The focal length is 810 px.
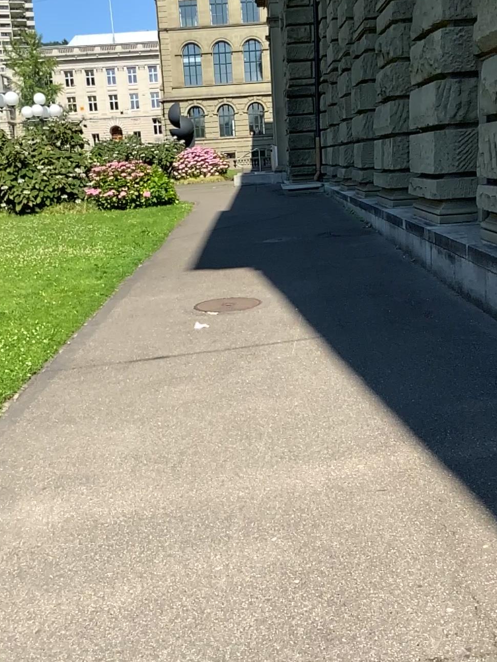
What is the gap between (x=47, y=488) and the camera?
384 centimetres

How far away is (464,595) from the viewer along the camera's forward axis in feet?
8.68

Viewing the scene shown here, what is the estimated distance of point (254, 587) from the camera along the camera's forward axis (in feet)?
9.27

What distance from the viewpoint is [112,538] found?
3280 millimetres

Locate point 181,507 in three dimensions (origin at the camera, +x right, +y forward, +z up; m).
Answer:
(-0.29, 3.52, -0.77)

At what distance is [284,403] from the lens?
4711mm

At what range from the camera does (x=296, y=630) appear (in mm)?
2552

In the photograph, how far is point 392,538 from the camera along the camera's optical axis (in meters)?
3.09

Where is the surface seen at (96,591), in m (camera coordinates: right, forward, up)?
(-0.54, 2.88, -0.93)

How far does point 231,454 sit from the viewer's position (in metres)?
4.08

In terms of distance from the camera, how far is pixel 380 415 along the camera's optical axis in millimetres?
4455
